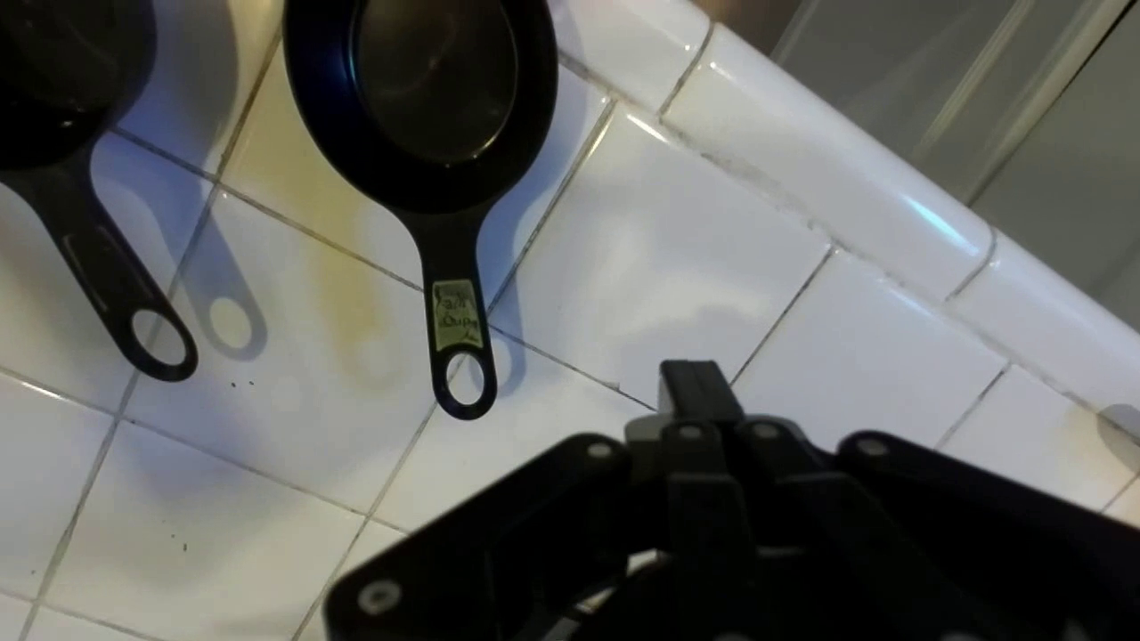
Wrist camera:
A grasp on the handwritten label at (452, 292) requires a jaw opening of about 0.015 meters.
